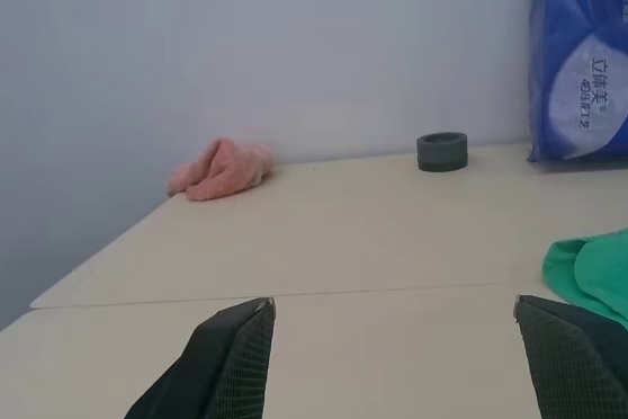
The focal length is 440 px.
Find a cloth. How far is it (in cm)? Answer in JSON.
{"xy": [229, 168], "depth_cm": 56.8}
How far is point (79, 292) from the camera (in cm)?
39.6
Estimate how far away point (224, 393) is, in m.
0.069
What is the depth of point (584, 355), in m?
0.072
